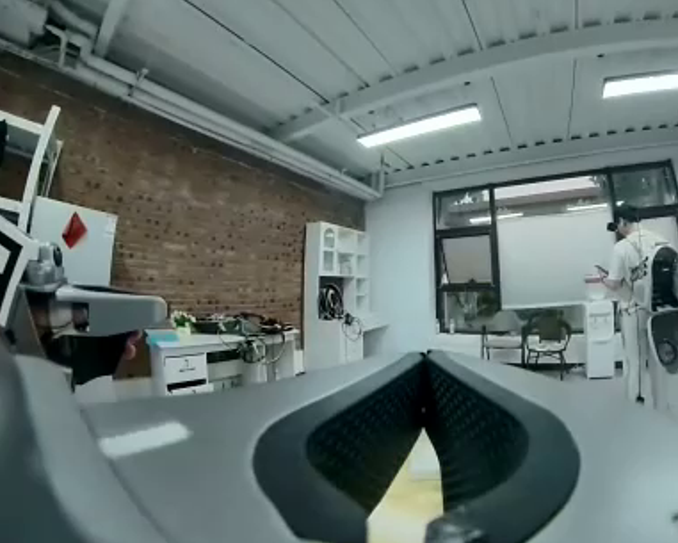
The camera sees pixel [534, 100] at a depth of 1.63 metres.
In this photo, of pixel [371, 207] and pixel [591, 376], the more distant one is pixel [371, 207].
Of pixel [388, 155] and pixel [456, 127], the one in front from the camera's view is pixel [456, 127].
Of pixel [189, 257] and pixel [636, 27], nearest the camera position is pixel [636, 27].
